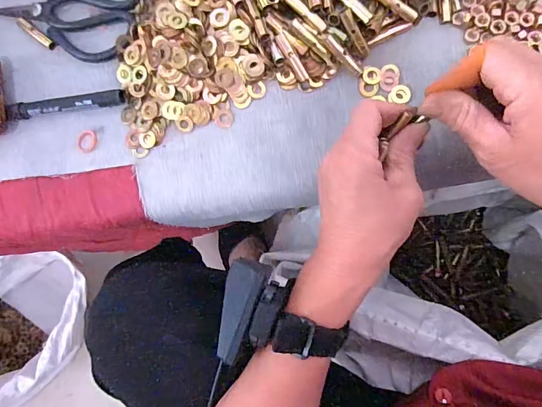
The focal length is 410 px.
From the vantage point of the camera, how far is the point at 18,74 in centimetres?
39.5

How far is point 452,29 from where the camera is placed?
0.351m

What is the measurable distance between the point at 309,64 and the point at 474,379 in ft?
0.952

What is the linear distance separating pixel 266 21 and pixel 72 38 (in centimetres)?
19.0

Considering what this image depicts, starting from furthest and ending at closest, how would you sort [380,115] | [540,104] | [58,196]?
1. [58,196]
2. [380,115]
3. [540,104]

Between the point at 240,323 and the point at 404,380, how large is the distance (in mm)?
209

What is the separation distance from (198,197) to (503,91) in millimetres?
245

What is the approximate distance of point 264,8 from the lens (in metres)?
0.351

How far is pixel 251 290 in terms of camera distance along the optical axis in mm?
287

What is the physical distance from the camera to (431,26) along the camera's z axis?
35.6 cm

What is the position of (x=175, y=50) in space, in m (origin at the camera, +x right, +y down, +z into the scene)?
(-0.082, -0.131, 0.354)

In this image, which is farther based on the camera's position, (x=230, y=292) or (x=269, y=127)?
(x=269, y=127)

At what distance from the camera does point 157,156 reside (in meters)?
0.375

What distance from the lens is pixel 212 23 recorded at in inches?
13.95

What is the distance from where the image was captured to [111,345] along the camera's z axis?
0.330m

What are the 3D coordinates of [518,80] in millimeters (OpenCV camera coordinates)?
(145, -72, 241)

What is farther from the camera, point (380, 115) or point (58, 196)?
point (58, 196)

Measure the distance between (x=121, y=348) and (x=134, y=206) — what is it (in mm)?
121

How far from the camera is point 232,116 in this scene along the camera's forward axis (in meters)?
0.366

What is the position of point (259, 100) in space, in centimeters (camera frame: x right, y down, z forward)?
(-1.0, -9.1, 36.3)

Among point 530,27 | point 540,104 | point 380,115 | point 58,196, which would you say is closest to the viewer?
point 540,104

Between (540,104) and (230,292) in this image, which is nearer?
(540,104)

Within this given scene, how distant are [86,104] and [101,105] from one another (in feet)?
0.041
